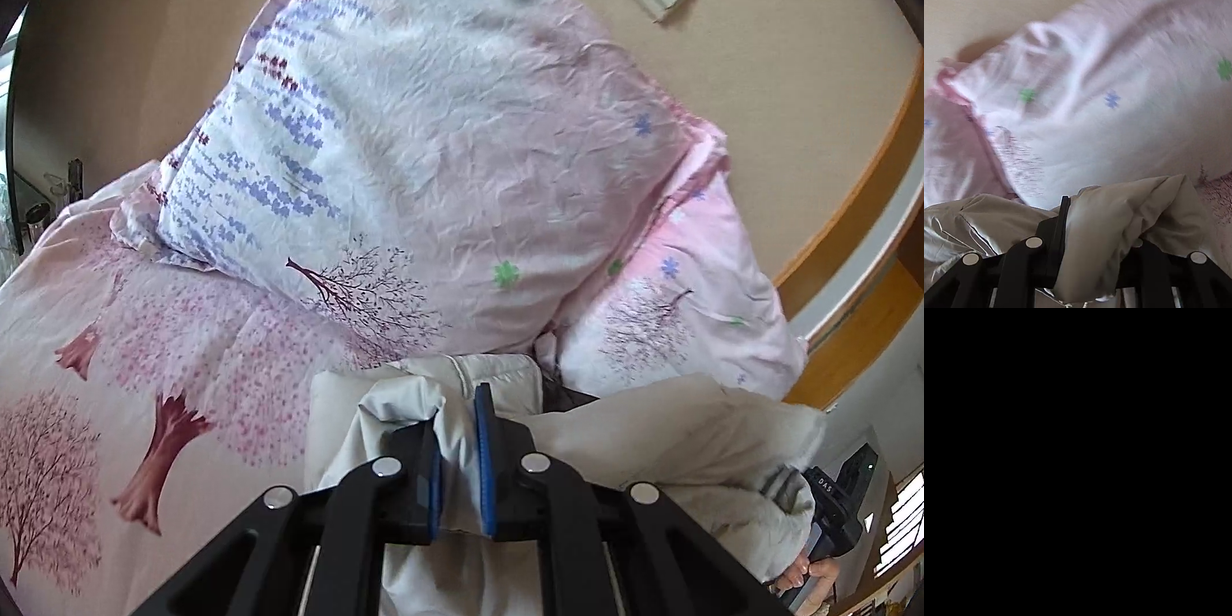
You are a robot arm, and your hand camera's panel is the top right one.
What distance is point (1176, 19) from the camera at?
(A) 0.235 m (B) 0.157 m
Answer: (B) 0.157 m
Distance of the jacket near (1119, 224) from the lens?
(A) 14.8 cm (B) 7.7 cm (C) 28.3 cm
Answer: (B) 7.7 cm
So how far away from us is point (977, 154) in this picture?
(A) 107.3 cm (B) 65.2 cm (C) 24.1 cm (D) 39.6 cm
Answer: (D) 39.6 cm
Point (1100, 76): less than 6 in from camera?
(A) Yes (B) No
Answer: (B) No
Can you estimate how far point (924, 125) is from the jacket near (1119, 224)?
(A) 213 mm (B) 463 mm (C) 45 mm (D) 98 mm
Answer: (B) 463 mm
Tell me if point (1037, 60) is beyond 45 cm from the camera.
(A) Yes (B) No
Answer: (B) No
